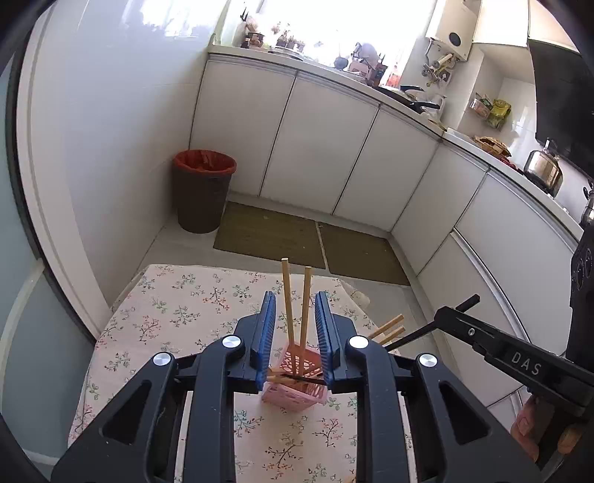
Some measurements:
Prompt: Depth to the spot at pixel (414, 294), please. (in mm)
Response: 1072 mm

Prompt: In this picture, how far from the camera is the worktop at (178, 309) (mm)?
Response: 375 mm

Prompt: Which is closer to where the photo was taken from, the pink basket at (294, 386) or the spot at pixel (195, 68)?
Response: the pink basket at (294, 386)

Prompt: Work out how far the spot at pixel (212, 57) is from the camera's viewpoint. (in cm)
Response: 68.7 cm

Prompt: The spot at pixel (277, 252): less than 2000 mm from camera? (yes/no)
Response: yes

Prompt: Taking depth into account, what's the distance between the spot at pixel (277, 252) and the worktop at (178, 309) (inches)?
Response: 25.6 in

